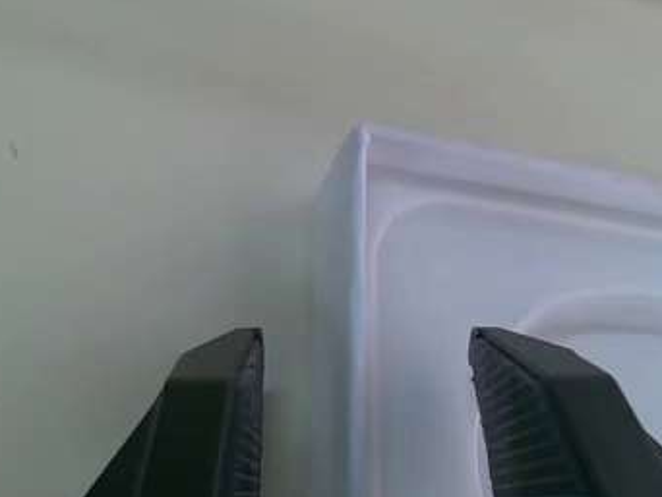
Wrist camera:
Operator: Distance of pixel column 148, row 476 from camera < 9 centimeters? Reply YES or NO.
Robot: YES
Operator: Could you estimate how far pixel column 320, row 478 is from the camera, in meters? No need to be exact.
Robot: 0.10
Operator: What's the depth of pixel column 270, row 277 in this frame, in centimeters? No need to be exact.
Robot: 12
